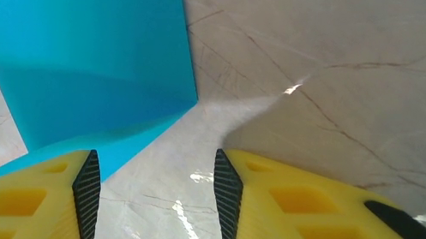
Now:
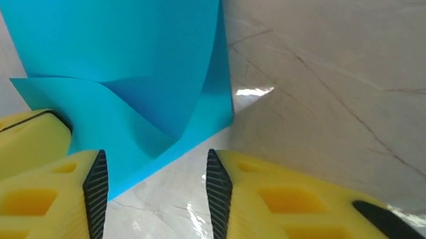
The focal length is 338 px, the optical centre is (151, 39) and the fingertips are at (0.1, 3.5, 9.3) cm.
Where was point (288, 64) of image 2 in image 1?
[240, 44]
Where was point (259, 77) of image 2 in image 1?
[214, 59]
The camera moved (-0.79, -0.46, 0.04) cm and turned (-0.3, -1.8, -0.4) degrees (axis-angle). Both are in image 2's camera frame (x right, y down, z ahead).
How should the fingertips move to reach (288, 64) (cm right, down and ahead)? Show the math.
Same point in image 1: (240, 44)
Lens distortion: small
Corrected for the turn = (240, 44) rotated by (0.3, 1.8, 0.4) degrees = (251, 43)
Disparity in x = 251 - 288 = -37 px
Pixels from centre = 251 - 151 = 100 px
Depth = (focal length × move right - pixels from centre × move ahead) / disparity = (338 × (-0.79) - 100 × 0.04) / (-37) = (-267.02 - 4) / (-37) = -271.02 / (-37) = 7.3 cm
Right of the camera = (x - centre x) × depth / focal length = (288 - 151) × 7.3 / 338 = 3.0 cm
Down from the camera = (y - centre y) × depth / focal length = (64 - 39) × 7.3 / 338 = 0.5 cm
From the fingertips = (right, down, depth) - fingertips = (3.0, 0.5, 7.3) - (0.1, 3.5, 9.3) = (2.9, -3.0, -2.0) cm
Between the fingers? no
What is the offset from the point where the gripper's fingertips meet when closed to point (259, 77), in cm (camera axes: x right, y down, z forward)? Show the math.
Same point in image 1: (214, 59)
Lens distortion: small
Corrected for the turn = (214, 59) rotated by (0.3, 1.8, 0.4) degrees = (225, 58)
Disparity in x = 225 - 259 = -34 px
Pixels from centre = 225 - 151 = 74 px
Depth = (focal length × move right - pixels from centre × move ahead) / disparity = (338 × (-0.79) - 74 × 0.04) / (-34) = (-267.02 - 2.96) / (-34) = -269.98 / (-34) = 7.9 cm
Right of the camera = (x - centre x) × depth / focal length = (259 - 151) × 7.9 / 338 = 2.5 cm
Down from the camera = (y - centre y) × depth / focal length = (77 - 39) × 7.9 / 338 = 0.9 cm
From the fingertips = (right, down, depth) - fingertips = (2.5, 0.9, 7.9) - (0.1, 3.5, 9.3) = (2.4, -2.6, -1.4) cm
Between the fingers? no
